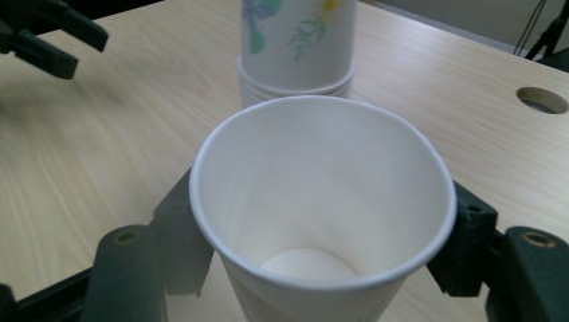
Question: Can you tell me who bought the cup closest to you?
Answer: No, I can't tell who bought it from what I see.

Question: At what distance from the camera does the spot at pixel 435,259 appear? I need it in centimetres.
Answer: The camera is 7.9 centimeters from the spot at pixel 435,259.

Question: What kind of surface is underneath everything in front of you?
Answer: It's a light tabletop with a wood-grain look.

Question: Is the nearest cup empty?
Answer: Yes, I can see down to its bottom and there's nothing inside.

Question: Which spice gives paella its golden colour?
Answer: Saffron

